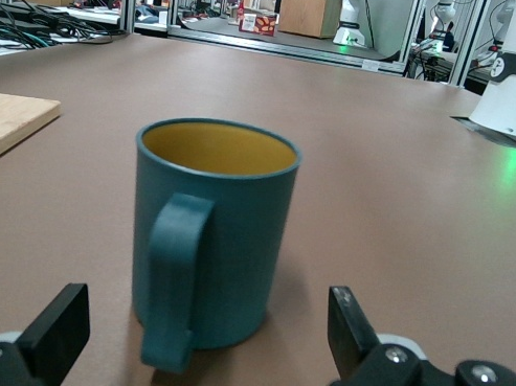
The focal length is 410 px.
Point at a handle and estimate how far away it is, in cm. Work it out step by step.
Position in the image: (182, 219)
Edges: (148, 278), (194, 285)
Size in pixels = √((194 − 148)² + (285 − 278)²) = 47 px
True size ≈ 1.8 cm
Depth = focal length × true size ÷ size in pixels = 410 × 1.8 ÷ 47 = 15.7 cm
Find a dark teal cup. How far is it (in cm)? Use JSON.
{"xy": [215, 179], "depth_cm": 16.3}
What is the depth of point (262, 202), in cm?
17.3
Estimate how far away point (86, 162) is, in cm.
37.5
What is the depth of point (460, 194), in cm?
44.0
